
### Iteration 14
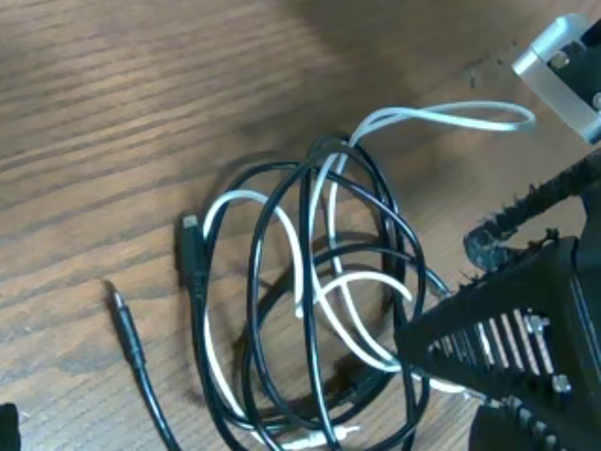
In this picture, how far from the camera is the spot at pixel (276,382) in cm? Approximately 28.8 cm
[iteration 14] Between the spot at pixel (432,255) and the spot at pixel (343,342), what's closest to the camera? The spot at pixel (343,342)
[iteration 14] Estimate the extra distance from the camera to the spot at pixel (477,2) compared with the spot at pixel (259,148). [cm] Approximately 13.1 cm

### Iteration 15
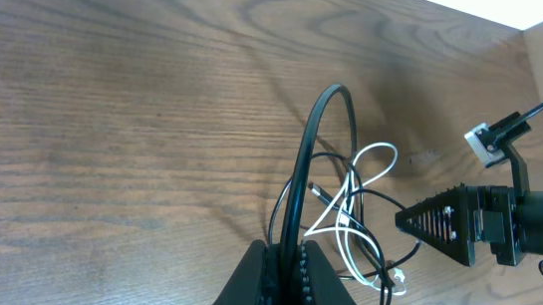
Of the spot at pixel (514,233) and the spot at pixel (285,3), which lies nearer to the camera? The spot at pixel (514,233)
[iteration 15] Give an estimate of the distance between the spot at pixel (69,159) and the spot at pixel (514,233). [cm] Approximately 39.0 cm
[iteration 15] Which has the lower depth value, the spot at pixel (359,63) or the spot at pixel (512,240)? The spot at pixel (512,240)
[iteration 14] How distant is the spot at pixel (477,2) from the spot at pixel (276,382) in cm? Approximately 30.5 cm
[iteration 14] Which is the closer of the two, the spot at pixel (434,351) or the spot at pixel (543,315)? The spot at pixel (543,315)
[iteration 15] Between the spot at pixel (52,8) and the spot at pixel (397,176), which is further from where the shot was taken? The spot at pixel (397,176)
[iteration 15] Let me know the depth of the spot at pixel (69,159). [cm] Approximately 29.0 cm
